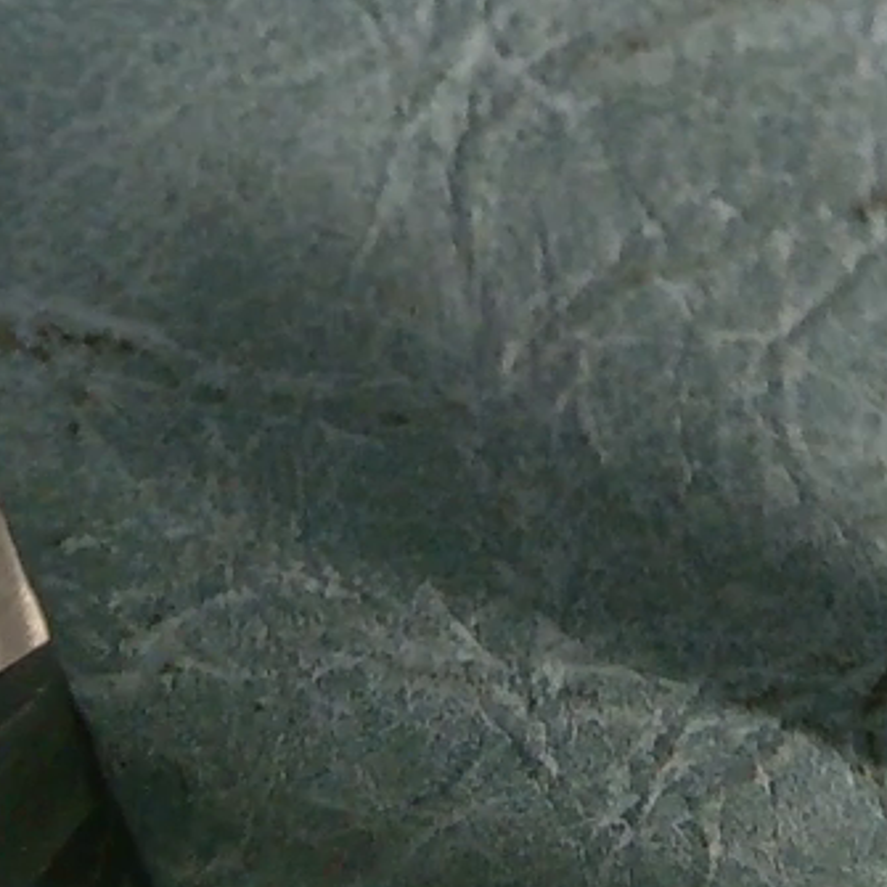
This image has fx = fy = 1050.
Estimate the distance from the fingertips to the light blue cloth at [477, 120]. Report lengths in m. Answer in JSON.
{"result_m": 0.055}
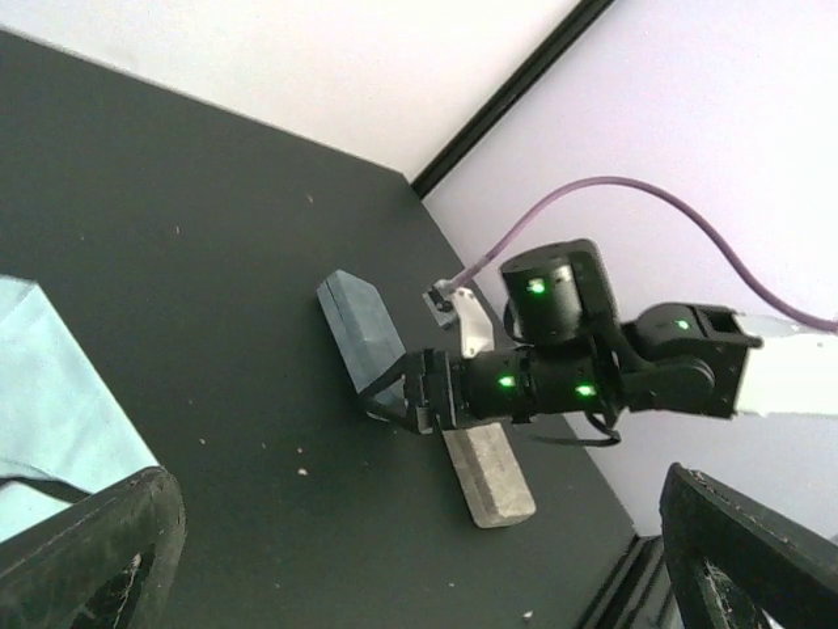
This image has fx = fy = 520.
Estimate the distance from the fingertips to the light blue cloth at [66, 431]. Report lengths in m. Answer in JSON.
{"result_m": 0.288}
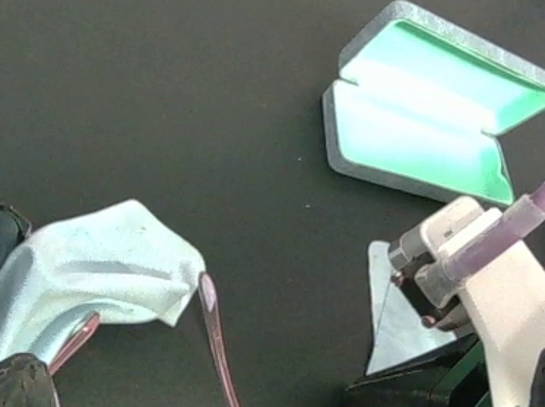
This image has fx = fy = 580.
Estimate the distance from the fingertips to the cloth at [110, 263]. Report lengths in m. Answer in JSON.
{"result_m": 0.180}
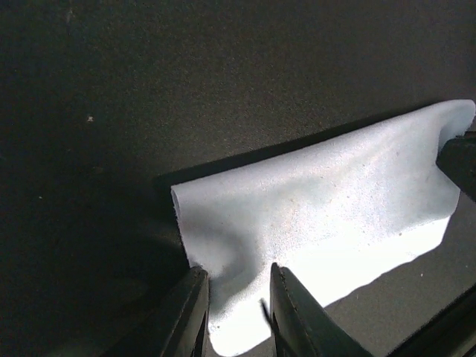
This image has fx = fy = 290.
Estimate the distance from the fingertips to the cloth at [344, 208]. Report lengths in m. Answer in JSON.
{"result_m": 0.051}
